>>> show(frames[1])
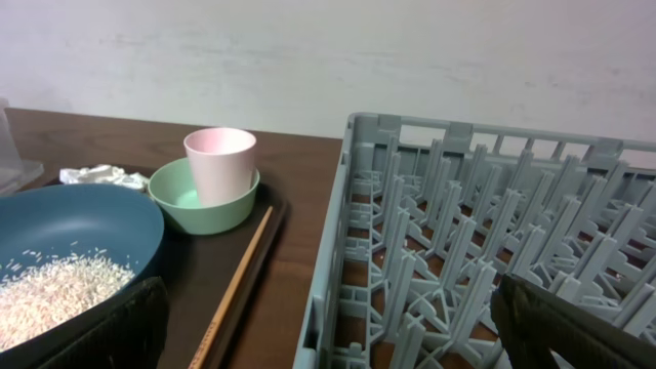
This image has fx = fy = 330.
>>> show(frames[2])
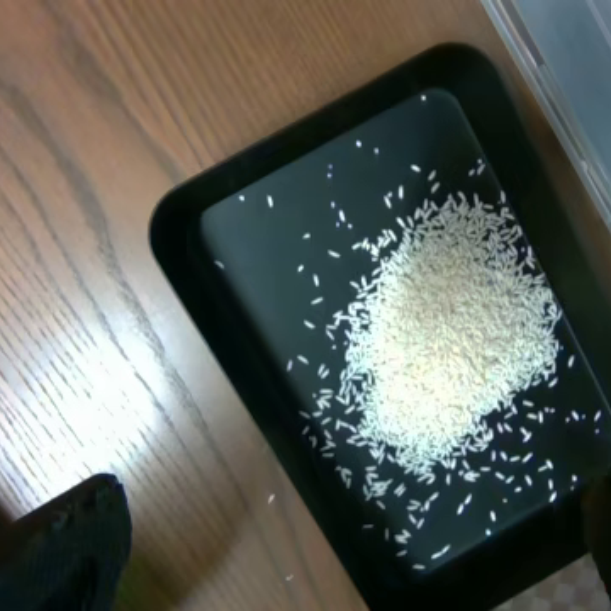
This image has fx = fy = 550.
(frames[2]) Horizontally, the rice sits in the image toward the right.
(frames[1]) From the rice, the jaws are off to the right as seen in the photo.
